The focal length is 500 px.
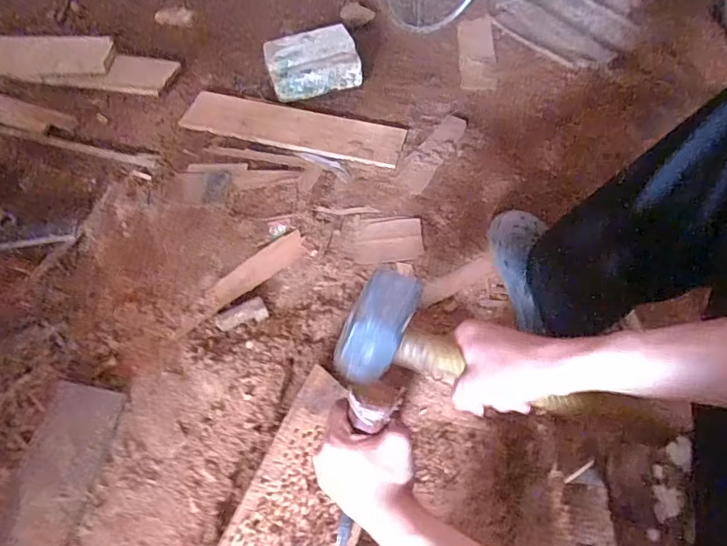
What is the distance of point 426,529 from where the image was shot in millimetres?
365

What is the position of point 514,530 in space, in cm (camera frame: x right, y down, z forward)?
(16.7, 28.5, 55.7)

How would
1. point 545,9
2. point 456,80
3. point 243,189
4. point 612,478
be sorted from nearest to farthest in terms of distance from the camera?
point 612,478
point 243,189
point 456,80
point 545,9

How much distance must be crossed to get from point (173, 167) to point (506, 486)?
73.2 centimetres

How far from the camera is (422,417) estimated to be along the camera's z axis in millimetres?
643

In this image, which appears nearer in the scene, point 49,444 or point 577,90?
point 49,444

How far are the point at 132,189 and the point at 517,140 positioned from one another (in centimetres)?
70.1

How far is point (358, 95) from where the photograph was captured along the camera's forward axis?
98.3 centimetres

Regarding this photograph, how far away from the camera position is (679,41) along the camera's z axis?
3.922ft

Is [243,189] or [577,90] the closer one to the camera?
[243,189]

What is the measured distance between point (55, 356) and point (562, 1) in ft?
4.14

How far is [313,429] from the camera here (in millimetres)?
562

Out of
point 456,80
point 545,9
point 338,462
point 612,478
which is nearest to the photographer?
point 338,462

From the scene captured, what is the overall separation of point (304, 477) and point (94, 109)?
32.15 inches

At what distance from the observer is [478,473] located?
584mm

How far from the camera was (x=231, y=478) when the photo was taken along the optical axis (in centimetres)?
57.9

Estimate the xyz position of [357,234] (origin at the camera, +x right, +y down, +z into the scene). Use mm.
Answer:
(-10, -62, 807)

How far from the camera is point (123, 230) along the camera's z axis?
2.664 feet

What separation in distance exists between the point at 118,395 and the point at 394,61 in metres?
0.82

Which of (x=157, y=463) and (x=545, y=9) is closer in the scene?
(x=157, y=463)

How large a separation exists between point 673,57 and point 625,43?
0.508 feet

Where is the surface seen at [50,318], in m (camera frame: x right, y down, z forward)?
(-0.453, 0.065, 0.714)

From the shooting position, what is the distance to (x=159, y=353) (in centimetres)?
68.0
